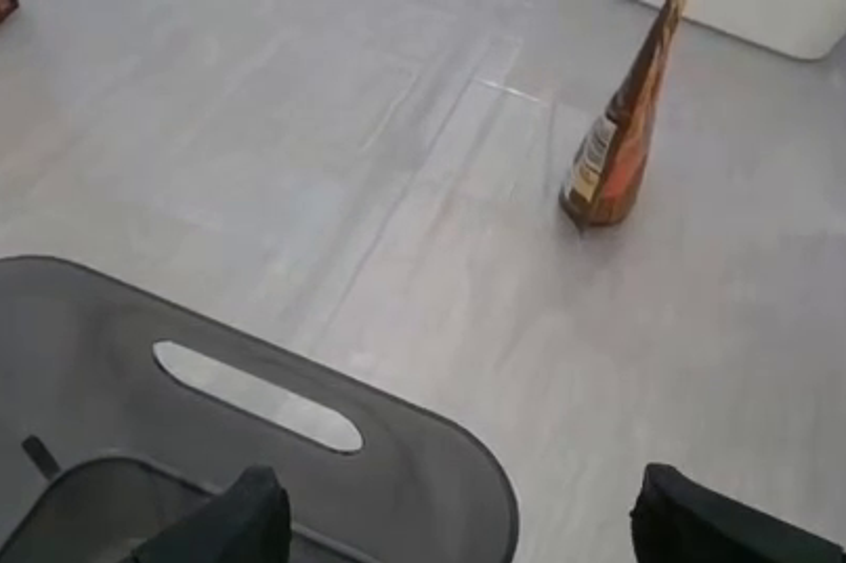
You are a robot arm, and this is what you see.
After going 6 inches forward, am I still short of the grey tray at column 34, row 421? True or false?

false

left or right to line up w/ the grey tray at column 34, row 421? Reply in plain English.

I'd say left.

